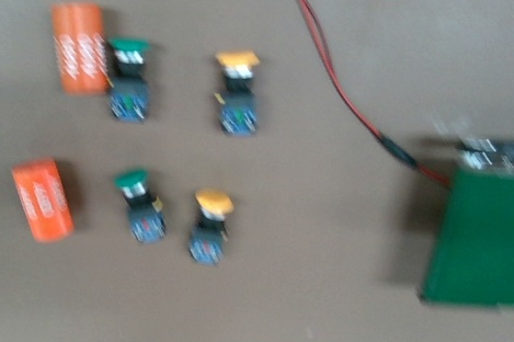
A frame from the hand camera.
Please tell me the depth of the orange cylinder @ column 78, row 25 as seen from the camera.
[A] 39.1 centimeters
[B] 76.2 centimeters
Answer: [A]
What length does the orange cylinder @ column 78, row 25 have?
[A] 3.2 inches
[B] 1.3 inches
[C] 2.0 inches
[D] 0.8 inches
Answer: [A]
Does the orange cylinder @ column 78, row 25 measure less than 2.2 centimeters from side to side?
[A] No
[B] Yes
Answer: [A]
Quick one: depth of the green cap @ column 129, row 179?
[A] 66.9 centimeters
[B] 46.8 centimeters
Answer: [B]
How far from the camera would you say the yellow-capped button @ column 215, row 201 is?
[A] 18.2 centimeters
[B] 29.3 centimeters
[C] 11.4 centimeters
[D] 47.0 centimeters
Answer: [D]
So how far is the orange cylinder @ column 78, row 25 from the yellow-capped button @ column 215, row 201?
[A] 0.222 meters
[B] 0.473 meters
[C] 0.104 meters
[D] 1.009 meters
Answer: [A]
